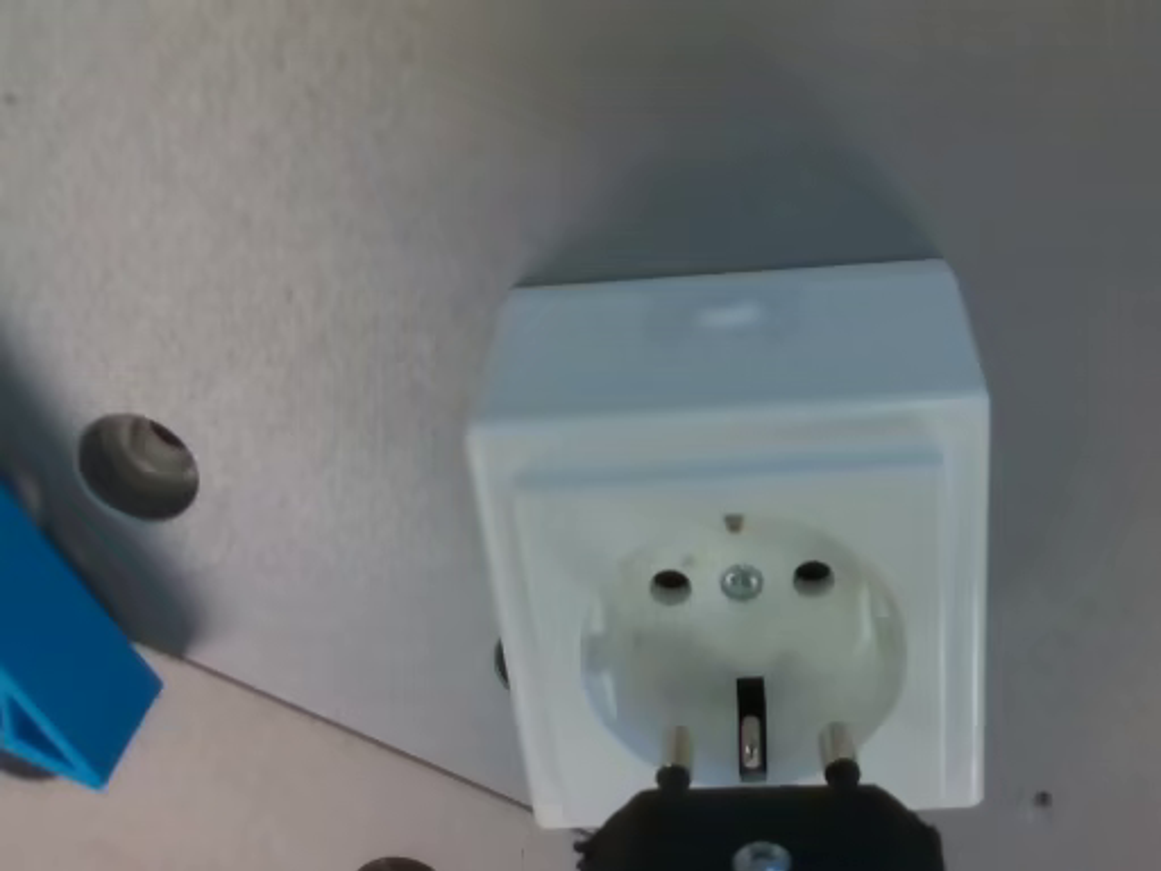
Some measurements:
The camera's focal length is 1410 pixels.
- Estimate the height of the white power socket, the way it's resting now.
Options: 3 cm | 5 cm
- 5 cm
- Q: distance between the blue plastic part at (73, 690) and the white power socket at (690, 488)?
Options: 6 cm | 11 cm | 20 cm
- 11 cm
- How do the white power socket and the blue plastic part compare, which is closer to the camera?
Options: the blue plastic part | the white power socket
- the white power socket
